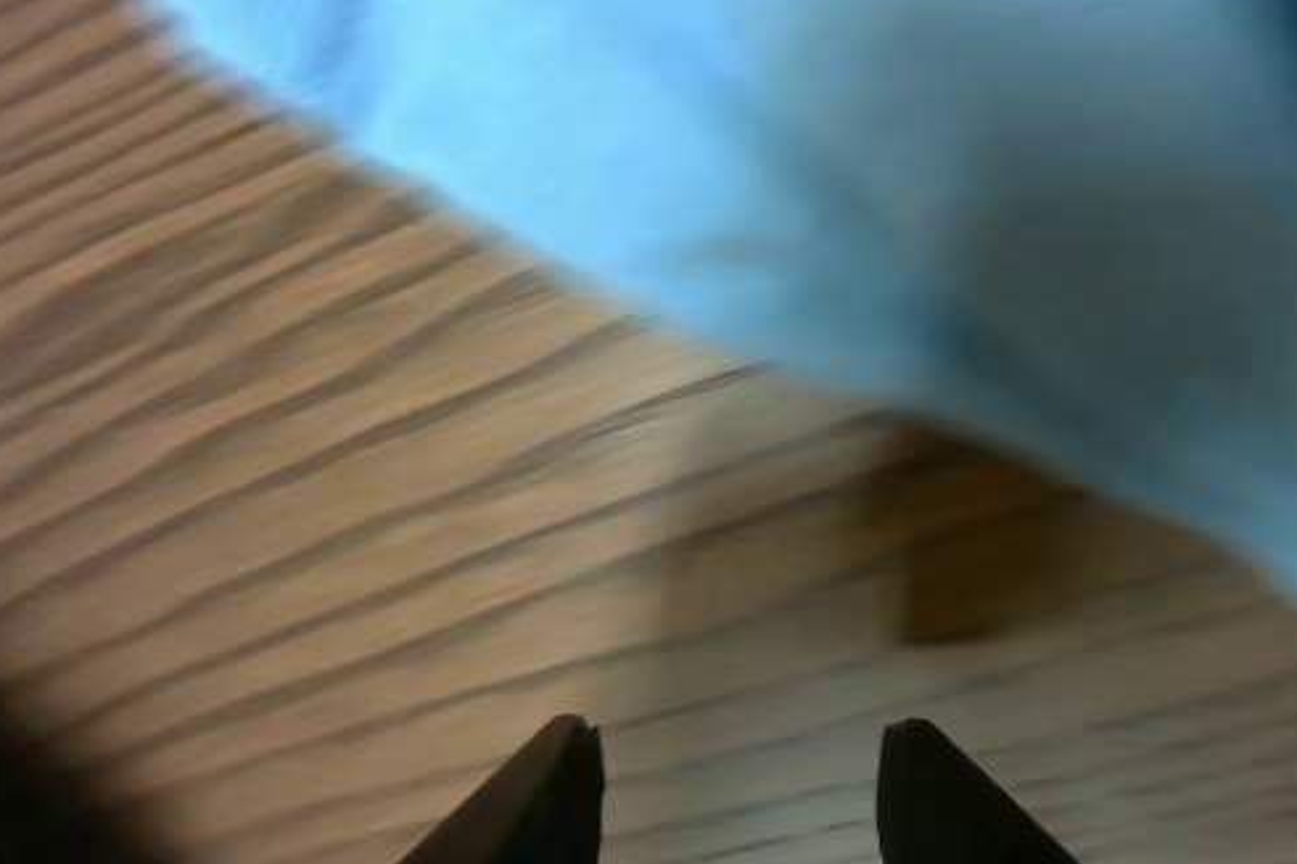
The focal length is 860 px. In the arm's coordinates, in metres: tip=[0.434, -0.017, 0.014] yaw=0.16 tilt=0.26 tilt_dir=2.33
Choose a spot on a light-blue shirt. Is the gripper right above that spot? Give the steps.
Light-blue shirt: pixel (1086, 268)
Spot straight below the gripper: (760, 674)
Offset right in the picture ≈ 0.037 m
Offset up in the picture ≈ 0.054 m
Picture right, in the arm's axes = (cos(yaw), sin(yaw)) = (cos(0.16), sin(0.16)) = (0.987, 0.159)
Picture up, in the arm's axes = (-sin(yaw), cos(yaw)) = (-0.159, 0.987)
Move = offset right · picture right + offset up · picture up = 0.037 · (0.987, 0.159) + 0.054 · (-0.159, 0.987) = (0.028, 0.059) m
New position = tip + move = (0.434, -0.017) + (0.028, 0.059) = (0.462, 0.042) m
Distance to move = √(0.028² + 0.059²) = 0.065 m
Lined up (within 0.02 m)? 0.065 ≥ 0.02, so no
